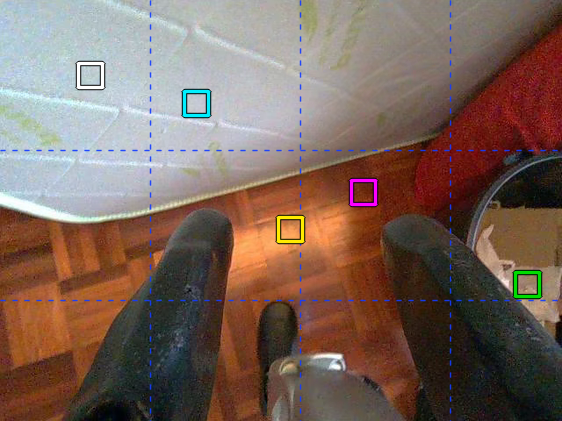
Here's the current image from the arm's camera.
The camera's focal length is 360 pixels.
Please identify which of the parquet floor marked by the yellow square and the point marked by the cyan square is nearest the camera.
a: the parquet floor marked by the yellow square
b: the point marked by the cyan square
b

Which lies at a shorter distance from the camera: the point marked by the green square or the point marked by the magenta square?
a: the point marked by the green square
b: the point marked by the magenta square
a

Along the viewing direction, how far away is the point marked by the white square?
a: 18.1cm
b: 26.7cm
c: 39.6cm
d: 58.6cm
b

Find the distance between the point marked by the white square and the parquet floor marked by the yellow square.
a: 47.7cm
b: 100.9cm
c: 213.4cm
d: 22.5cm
a

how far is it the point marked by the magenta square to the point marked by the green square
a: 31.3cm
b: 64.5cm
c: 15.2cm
a

